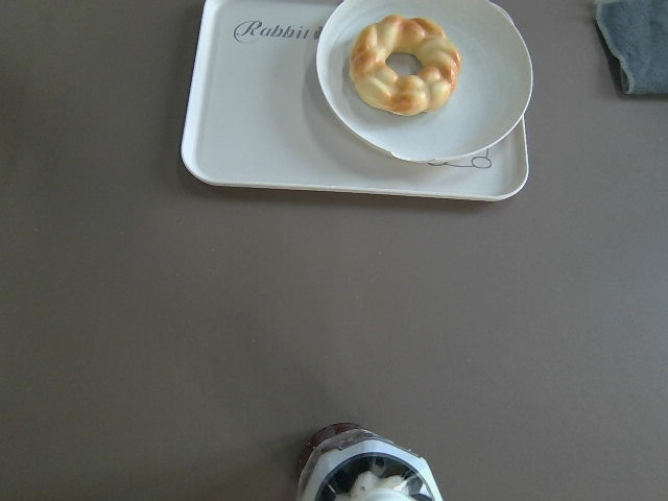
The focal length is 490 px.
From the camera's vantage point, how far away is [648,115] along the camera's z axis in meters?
0.47

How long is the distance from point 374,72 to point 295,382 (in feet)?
0.90

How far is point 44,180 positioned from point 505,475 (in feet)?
1.46

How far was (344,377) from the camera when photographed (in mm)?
378

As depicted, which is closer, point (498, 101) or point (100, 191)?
point (100, 191)

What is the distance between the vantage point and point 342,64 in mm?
460

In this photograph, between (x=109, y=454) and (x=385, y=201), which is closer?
(x=109, y=454)

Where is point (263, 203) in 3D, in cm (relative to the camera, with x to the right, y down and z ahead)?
(-6.1, -4.4, 42.0)

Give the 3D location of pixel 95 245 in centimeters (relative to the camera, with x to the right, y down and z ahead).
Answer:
(-19.7, -0.6, 40.0)

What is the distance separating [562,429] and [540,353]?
0.06 meters

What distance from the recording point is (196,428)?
14.19 inches

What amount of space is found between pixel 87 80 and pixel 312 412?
36.1 centimetres

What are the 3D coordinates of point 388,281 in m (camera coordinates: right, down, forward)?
(0.045, 0.023, 0.404)

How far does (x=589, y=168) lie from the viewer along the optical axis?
0.45m

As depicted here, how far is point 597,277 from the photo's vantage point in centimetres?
41.6

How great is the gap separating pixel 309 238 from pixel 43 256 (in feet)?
0.71

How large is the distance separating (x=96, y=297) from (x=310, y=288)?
0.17 metres

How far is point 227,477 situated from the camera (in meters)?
0.35

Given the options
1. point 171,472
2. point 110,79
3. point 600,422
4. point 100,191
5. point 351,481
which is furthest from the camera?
point 110,79

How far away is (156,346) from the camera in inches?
14.86

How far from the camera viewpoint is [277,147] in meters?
0.43

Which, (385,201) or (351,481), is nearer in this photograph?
(351,481)

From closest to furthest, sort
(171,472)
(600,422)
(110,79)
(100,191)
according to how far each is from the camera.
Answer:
(171,472) < (600,422) < (100,191) < (110,79)
